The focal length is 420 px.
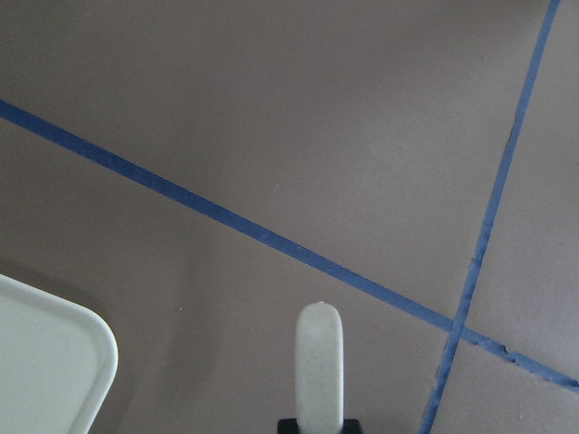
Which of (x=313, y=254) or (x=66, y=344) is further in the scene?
(x=313, y=254)

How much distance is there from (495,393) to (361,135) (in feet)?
0.75

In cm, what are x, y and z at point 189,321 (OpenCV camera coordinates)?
(-6.4, 6.5, 26.8)

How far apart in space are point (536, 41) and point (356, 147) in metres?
0.22

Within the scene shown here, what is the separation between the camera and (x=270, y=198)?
0.29m

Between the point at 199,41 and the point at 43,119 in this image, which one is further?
the point at 199,41

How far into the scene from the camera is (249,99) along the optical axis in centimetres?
29.9

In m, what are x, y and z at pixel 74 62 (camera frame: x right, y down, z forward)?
(-0.137, -0.100, 0.267)

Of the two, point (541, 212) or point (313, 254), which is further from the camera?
point (541, 212)

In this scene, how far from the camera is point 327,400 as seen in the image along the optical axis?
154 mm

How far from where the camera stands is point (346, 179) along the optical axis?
31.3 centimetres

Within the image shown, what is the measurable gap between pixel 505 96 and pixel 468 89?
3.9 centimetres

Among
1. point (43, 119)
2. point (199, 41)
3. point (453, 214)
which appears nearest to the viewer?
point (43, 119)

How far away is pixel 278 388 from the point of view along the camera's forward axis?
11.01 inches

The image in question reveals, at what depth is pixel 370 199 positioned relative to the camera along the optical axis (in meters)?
0.32

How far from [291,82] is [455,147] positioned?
14.6 centimetres

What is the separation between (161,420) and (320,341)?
0.505ft

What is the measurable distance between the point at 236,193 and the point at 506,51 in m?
0.28

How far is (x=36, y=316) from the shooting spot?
0.790 ft

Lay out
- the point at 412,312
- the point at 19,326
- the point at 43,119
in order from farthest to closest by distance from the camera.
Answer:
1. the point at 412,312
2. the point at 43,119
3. the point at 19,326

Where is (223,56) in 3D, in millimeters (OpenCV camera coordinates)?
(-47, -115, 297)

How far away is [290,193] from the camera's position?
299 millimetres

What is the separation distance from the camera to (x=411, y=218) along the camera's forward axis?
0.33m
